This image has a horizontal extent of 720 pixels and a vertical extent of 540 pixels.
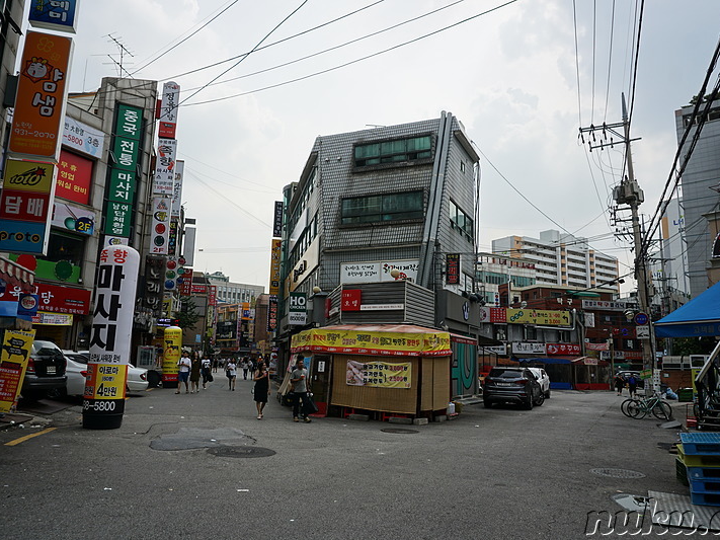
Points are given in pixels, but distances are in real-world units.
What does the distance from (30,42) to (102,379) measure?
6775 mm

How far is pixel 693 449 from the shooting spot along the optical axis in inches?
260

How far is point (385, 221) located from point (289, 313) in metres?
8.20

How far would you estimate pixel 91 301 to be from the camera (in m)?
25.6

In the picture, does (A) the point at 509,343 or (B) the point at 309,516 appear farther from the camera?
(A) the point at 509,343

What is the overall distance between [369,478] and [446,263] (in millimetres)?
20527

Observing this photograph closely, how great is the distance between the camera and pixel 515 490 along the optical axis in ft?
23.2

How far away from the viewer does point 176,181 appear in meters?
38.8

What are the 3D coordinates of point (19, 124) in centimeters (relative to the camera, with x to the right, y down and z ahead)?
(-617, -265, 941)

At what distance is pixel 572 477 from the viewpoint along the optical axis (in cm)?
813

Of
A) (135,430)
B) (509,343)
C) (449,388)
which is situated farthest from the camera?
(509,343)

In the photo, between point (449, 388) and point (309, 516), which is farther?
point (449, 388)

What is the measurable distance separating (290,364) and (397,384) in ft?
14.2

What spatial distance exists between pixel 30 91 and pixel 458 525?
1018 cm

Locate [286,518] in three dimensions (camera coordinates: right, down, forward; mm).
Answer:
(-774, 2601, 5422)

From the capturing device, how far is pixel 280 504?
19.5 ft

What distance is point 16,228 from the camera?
9266 millimetres

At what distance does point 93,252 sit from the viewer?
2593 cm

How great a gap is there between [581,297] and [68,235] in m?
71.9

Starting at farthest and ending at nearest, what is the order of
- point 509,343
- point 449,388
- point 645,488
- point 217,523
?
point 509,343
point 449,388
point 645,488
point 217,523

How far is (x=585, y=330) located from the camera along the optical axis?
244 ft

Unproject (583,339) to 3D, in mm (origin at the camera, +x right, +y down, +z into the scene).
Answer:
(27321, 8523, 62924)

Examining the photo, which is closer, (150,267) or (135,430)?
(135,430)
